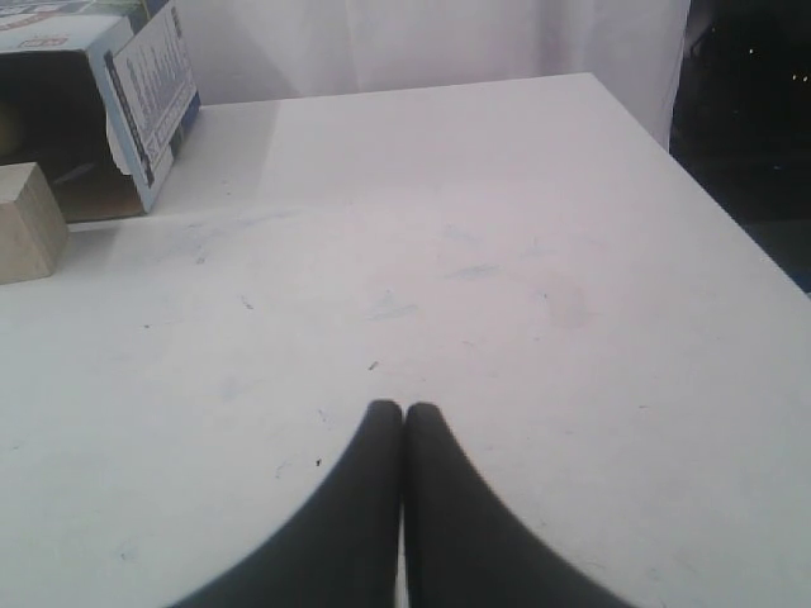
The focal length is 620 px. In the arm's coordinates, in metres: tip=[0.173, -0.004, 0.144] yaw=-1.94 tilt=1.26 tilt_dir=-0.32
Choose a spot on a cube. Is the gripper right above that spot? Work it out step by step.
Cube: pixel (24, 224)
Spot straight below the gripper: below the picture
Gap right in the picture ≈ -0.224 m
Gap up in the picture ≈ 0.225 m
Picture right, in the arm's axes = (cos(yaw), sin(yaw)) = (cos(-1.94), sin(-1.94)) = (-0.361, -0.933)
Picture up, in the arm's axes = (-sin(yaw), cos(yaw)) = (0.933, -0.361)
Move = gap right · picture right + gap up · picture up = -0.224 · (-0.361, -0.933) + 0.225 · (0.933, -0.361) = (0.291, 0.128) m
Goal = tip + move = (0.173, -0.004) + (0.291, 0.128) = (0.464, 0.124) m
Distance to move = √(0.291² + 0.128²) = 0.318 m
Lined up (within 0.02 m)? 0.318 ≥ 0.02, so no
